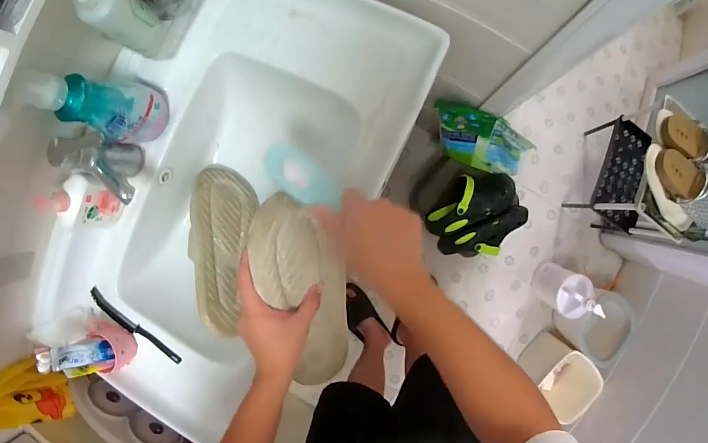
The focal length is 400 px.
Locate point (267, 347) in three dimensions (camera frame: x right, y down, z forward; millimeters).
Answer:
(-104, 155, 462)

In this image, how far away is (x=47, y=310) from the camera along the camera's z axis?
22.67 inches

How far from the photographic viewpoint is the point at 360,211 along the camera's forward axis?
1.385ft

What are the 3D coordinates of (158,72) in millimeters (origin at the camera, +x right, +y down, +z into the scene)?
(-317, -256, 572)

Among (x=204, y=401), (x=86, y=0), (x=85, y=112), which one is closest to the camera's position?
(x=86, y=0)

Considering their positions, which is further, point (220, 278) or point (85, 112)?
point (220, 278)

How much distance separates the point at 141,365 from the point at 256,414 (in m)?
0.340

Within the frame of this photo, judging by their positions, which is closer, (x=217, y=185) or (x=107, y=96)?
(x=107, y=96)

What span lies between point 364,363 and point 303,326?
732 mm

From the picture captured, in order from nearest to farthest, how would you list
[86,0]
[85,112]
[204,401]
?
[86,0] → [85,112] → [204,401]

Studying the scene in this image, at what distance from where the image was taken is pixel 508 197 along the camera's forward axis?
1.034 meters

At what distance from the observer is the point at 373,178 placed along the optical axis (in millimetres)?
569

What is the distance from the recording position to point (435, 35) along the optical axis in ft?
1.746

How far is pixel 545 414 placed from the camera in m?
0.352

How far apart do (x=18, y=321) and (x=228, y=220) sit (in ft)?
1.562

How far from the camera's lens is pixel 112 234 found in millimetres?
615

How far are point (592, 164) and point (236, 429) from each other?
4.972ft

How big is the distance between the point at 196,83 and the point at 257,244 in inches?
12.65

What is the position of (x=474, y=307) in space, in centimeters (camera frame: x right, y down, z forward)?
(46.0, 31.4, 142.3)

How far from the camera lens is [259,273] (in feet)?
1.569

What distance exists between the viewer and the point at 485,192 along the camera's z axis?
3.397 ft

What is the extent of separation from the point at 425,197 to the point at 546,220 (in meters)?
0.555

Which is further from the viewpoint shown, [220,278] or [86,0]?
[220,278]
